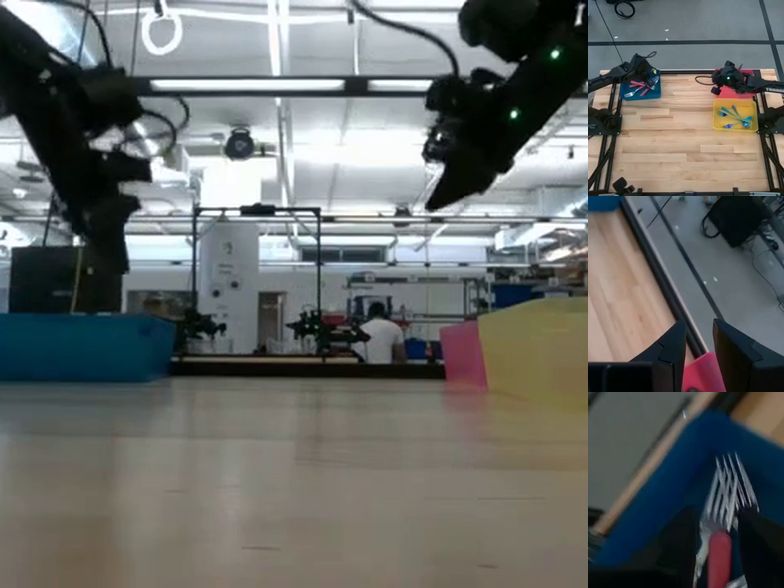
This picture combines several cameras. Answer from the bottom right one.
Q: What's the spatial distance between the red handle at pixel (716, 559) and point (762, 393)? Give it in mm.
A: 154 millimeters
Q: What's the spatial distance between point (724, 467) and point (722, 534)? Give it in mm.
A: 58 millimeters
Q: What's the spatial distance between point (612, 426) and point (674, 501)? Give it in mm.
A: 1177 millimeters
